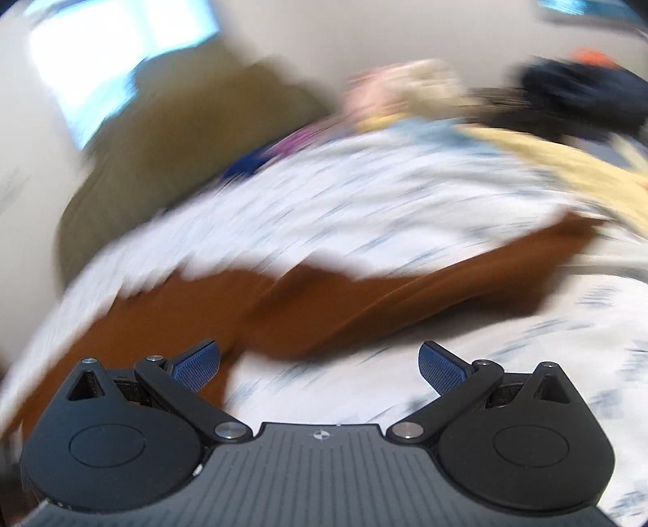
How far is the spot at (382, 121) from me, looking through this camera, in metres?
~0.709 metres
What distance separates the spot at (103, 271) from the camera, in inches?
~25.3 inches
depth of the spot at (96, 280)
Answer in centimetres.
~61.0 centimetres
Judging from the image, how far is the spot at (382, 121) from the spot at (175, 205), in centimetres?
~105.1 centimetres
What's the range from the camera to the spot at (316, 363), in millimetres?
~213 millimetres
